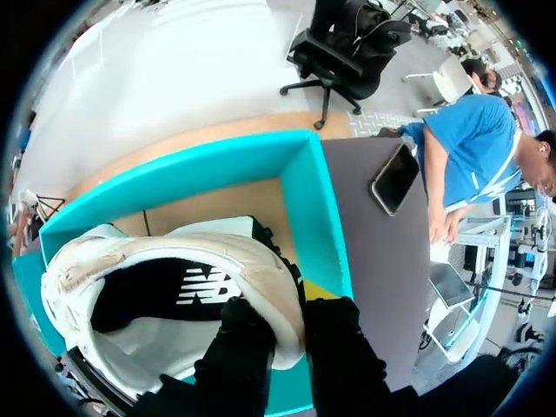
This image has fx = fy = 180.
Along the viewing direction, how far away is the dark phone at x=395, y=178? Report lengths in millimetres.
296mm.

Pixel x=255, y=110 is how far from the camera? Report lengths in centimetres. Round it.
About 101cm from the camera.

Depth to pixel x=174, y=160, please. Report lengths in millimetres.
It's 102mm away.

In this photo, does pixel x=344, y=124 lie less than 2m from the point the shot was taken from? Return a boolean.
True

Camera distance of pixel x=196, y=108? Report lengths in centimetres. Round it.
About 92cm.

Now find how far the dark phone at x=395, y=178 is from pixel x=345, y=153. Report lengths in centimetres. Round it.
approx 11cm

